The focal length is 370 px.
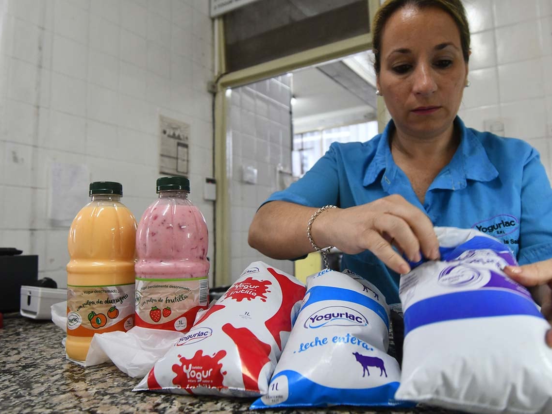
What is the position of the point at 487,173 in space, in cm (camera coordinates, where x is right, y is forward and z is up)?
(45, 77, 7)

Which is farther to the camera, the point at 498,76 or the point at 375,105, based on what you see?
the point at 375,105

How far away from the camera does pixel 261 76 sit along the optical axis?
2271 mm

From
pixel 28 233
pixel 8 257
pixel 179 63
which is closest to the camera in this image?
pixel 8 257

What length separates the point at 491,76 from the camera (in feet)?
5.29

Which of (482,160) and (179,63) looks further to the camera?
(179,63)

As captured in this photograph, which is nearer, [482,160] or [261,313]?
[261,313]

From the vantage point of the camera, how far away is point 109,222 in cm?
62

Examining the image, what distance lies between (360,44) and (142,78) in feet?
3.81

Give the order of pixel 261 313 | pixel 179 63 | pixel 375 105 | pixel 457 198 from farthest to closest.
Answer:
1. pixel 375 105
2. pixel 179 63
3. pixel 457 198
4. pixel 261 313

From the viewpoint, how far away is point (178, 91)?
7.05 feet

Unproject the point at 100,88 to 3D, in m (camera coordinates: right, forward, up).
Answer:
(-0.81, 1.72, 0.55)

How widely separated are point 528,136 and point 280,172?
5.47 ft

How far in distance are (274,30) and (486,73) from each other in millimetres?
1242

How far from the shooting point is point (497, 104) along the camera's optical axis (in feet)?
5.25

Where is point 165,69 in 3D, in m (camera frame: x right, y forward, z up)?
(-0.62, 2.08, 0.77)

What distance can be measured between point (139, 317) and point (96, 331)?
7 cm

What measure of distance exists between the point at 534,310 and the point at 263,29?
231 centimetres

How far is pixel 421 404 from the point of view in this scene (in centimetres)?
40

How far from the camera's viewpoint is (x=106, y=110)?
174 cm

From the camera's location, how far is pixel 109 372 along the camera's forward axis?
541mm

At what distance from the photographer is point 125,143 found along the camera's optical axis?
181 cm

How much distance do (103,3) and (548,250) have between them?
201cm
